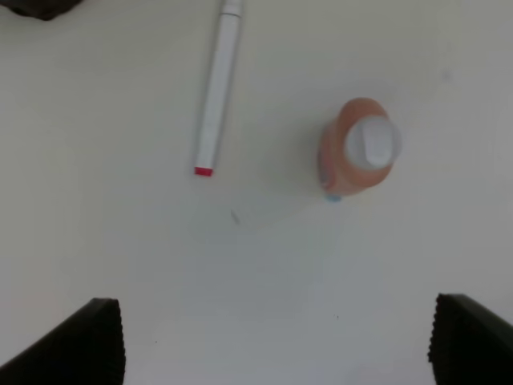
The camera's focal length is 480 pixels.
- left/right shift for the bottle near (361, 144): 4.8 centimetres right
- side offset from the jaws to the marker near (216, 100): 3.3 centimetres left
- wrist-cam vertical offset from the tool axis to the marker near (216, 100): 0.2 centimetres up
